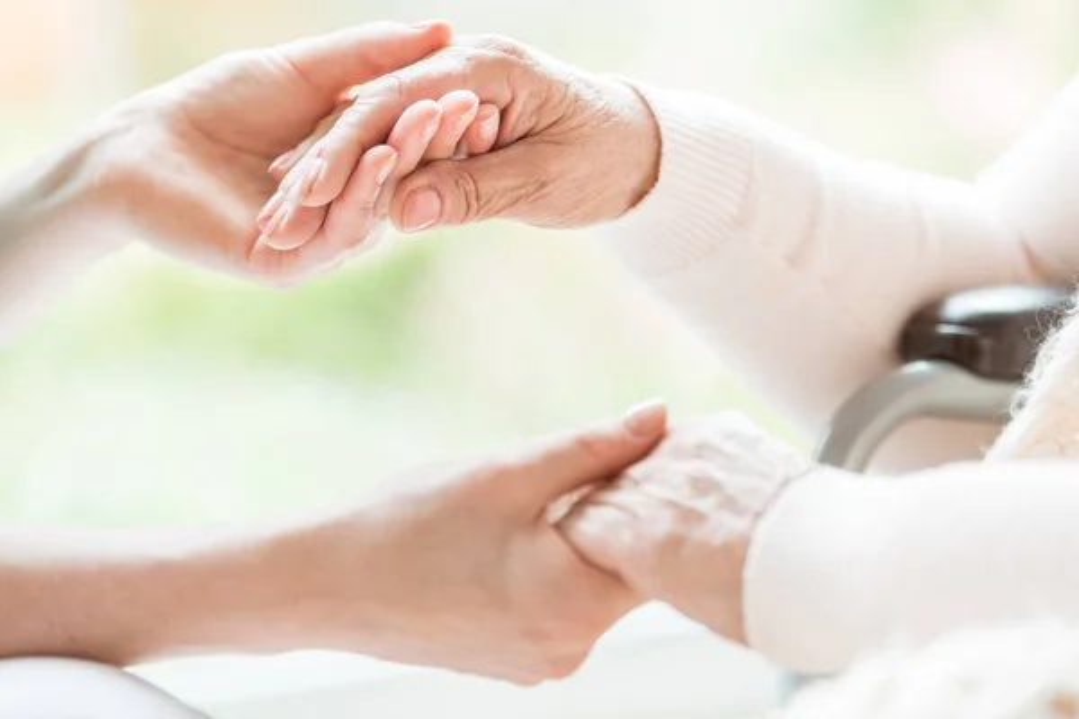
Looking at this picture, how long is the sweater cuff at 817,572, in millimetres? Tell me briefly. The physical length of the sweater cuff at 817,572 comes to roughly 90 mm.
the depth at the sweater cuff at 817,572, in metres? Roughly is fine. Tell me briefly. From the viewpoint of this photo, the sweater cuff at 817,572 is 1.01 m away.
